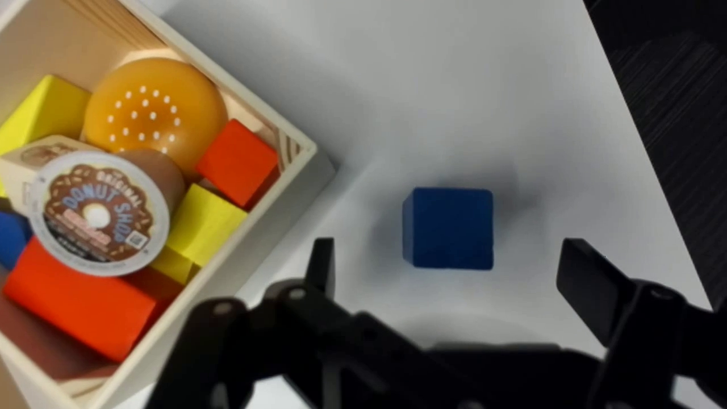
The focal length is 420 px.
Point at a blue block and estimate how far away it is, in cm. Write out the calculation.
Position in the image: (447, 213)
Edges: (447, 267), (449, 188)
Span in the image = √((449 − 447)² + (267 − 188)²) = 79 px
True span ≈ 2.8 cm
Distance from the camera = focal length × true span ÷ span in the image = 420 × 2.8 ÷ 79 = 14.9 cm
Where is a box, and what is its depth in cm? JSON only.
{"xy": [69, 38], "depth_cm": 18.7}
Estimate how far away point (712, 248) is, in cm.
102.6
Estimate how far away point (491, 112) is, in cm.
21.6
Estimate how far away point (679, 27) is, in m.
1.06
